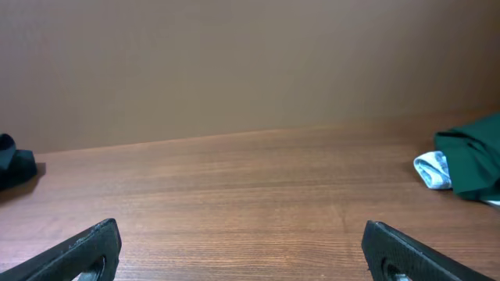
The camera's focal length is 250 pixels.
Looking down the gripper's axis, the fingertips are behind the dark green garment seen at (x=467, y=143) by 10.0 in.
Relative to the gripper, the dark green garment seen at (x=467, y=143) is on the right.
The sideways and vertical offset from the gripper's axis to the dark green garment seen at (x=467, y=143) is 12.3 in right and 3.2 in down.
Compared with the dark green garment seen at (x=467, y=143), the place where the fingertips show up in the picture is lower.
